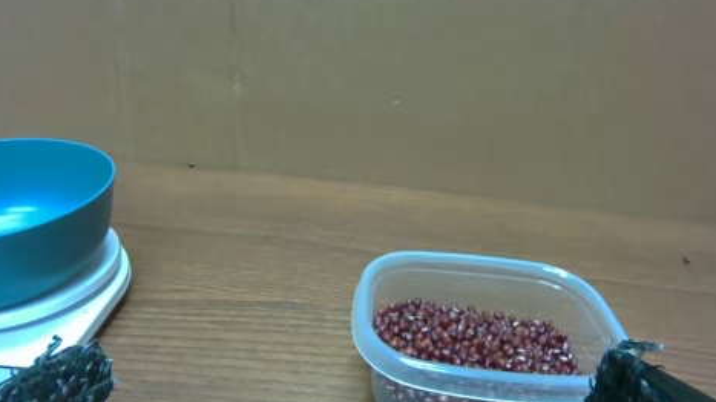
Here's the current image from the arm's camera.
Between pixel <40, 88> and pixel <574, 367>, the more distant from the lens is pixel <40, 88>.
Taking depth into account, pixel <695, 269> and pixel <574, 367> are 0.286 metres apart.
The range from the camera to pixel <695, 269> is 0.508 metres.
